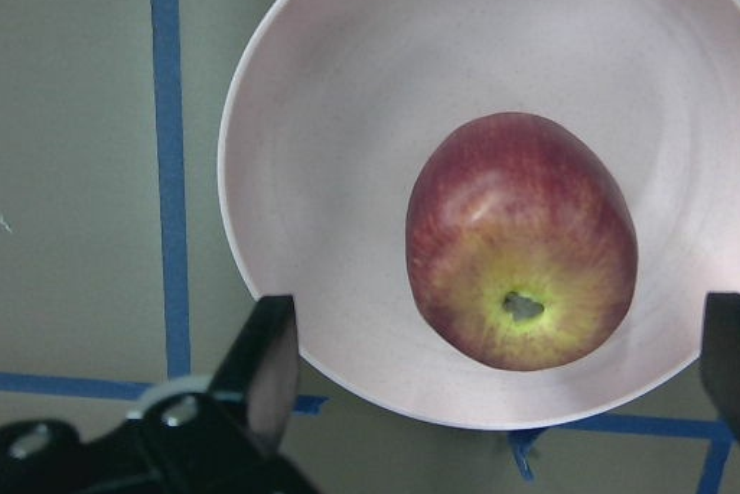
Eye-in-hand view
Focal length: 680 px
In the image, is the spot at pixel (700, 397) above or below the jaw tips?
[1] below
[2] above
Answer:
[1]
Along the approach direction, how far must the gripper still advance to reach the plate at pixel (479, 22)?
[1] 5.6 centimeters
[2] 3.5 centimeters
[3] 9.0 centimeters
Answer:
[3]
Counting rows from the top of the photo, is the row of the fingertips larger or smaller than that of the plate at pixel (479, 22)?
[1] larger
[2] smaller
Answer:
[1]
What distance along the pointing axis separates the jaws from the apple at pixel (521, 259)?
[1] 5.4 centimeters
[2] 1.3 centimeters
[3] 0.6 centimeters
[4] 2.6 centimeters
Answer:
[4]
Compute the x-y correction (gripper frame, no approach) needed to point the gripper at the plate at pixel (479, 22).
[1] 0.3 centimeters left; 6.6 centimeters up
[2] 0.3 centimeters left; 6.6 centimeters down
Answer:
[1]
